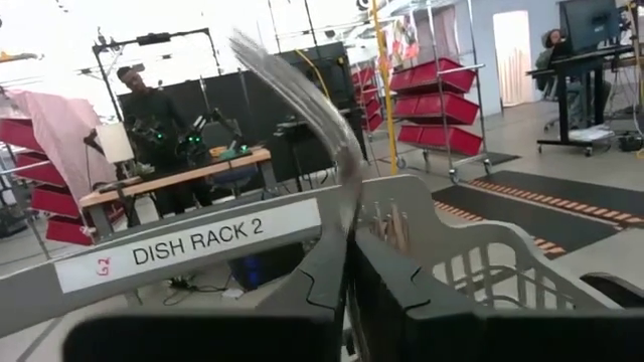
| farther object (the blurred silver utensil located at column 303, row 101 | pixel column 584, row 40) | pixel column 584, row 40 |
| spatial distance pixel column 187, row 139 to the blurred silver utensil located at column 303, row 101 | 2.61 meters |
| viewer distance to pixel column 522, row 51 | 4.98 meters |
